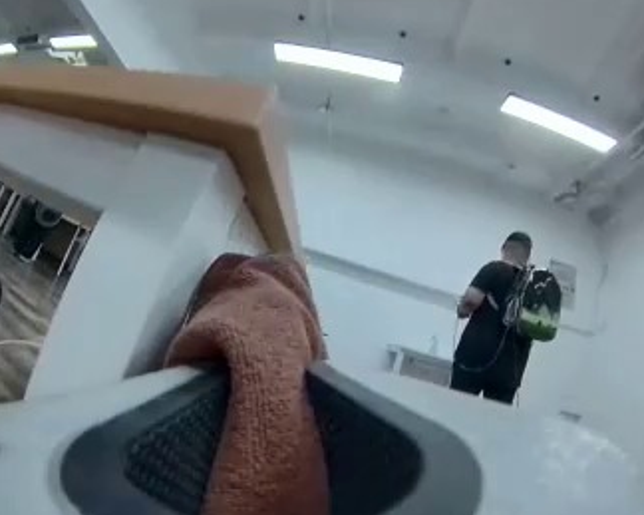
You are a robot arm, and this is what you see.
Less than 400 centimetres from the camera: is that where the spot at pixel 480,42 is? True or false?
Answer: True
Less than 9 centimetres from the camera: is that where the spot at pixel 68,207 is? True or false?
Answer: False
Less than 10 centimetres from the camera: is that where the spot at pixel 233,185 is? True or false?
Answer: False
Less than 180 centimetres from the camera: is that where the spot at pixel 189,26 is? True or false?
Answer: False
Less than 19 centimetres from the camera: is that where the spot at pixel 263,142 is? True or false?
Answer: True
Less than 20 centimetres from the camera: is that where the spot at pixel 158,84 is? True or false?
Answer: True
